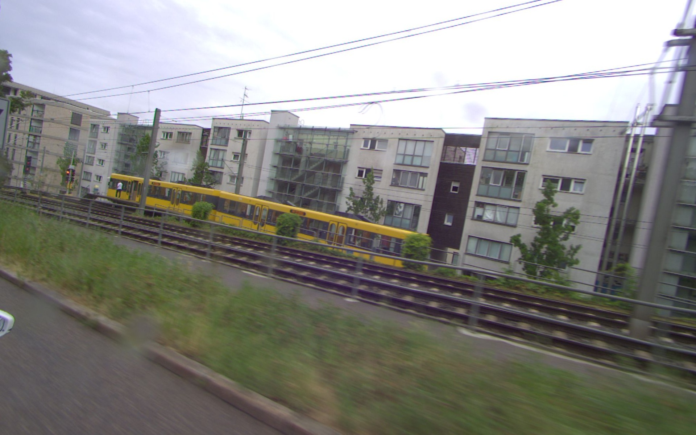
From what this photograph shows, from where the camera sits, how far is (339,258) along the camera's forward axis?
15292mm

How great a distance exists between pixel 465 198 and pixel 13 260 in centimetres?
2876

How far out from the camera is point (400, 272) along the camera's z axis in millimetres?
13041

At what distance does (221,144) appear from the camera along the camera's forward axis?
45.5m

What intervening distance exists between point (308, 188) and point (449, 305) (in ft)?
111

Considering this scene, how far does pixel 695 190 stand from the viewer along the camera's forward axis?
21.4 m

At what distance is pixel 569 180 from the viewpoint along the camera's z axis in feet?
83.9

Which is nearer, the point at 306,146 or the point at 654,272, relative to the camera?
the point at 654,272

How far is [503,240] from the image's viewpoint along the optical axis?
27373 millimetres

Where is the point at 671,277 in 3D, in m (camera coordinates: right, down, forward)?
(19.56, 2.92, 21.74)

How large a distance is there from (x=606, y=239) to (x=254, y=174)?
34.3m

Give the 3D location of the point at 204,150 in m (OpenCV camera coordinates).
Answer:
(-19.68, -9.97, 48.66)

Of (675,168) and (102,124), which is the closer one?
(675,168)

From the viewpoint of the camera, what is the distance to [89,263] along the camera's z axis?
197 inches

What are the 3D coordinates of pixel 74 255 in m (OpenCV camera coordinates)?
(-4.33, 0.42, 5.63)

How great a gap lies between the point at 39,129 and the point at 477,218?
82460mm

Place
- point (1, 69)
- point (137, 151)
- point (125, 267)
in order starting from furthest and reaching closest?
point (137, 151) > point (1, 69) > point (125, 267)

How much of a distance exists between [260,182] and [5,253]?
34.6 m

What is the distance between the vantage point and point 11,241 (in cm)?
630

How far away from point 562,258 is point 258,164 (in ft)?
105

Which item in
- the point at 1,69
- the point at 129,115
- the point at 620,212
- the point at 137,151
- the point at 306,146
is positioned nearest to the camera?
the point at 1,69

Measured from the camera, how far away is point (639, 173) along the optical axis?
25631 millimetres

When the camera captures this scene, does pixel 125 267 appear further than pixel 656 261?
No
